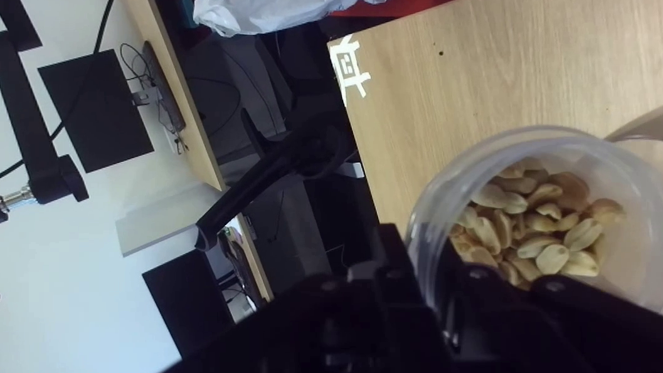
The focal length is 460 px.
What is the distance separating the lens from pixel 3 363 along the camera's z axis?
101.54 inches

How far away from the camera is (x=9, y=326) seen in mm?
2558

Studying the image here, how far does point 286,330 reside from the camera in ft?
0.329

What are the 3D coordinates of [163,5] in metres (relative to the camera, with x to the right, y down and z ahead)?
(-0.813, -0.874, 2.256)

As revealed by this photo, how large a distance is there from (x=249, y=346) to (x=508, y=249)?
0.130 metres

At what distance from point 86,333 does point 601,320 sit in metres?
3.152

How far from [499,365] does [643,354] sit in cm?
3.5

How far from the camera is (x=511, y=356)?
0.091 meters

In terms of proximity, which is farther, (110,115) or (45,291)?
(45,291)

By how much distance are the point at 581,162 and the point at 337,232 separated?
11.423 ft

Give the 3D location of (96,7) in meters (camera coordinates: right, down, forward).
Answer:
(-1.237, -0.943, 2.451)

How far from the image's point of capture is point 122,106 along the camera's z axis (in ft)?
7.710

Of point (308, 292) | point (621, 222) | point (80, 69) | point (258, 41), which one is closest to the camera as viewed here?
point (308, 292)

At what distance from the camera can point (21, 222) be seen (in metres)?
2.500

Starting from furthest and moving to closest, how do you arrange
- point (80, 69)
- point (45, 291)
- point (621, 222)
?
point (45, 291) > point (80, 69) > point (621, 222)

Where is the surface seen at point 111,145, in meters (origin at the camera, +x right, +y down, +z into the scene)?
(-1.115, -0.206, 2.347)

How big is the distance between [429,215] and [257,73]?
9.653ft

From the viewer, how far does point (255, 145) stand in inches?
88.39

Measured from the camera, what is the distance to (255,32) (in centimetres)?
93.1

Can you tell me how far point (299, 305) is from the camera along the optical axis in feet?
0.360

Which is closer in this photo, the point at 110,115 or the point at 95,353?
the point at 110,115

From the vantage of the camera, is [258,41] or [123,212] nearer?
[258,41]

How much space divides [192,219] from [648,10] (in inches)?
90.90
